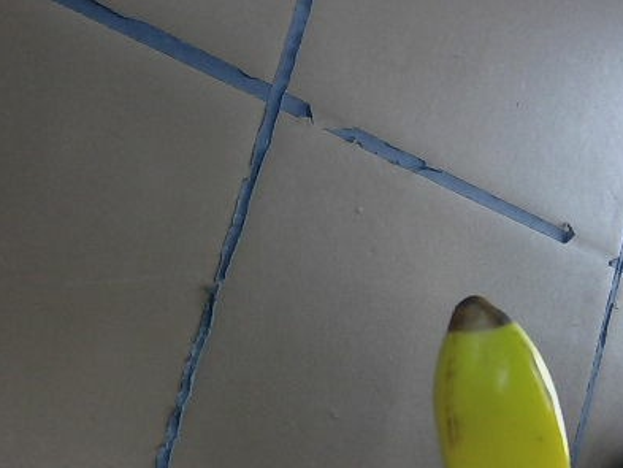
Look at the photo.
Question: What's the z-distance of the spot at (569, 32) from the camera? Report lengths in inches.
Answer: The spot at (569, 32) sits about 21.9 in away.

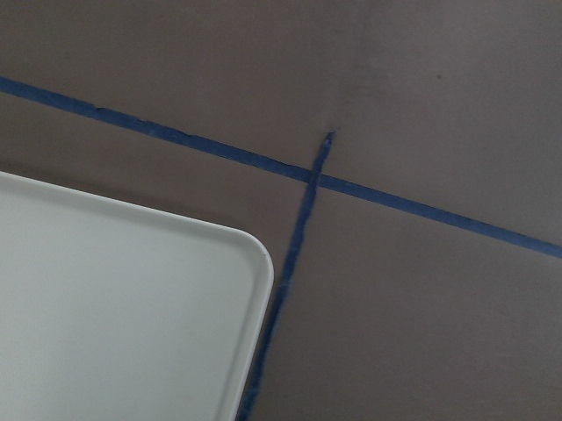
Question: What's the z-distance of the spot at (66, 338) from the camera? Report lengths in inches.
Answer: The spot at (66, 338) sits about 11.0 in away.

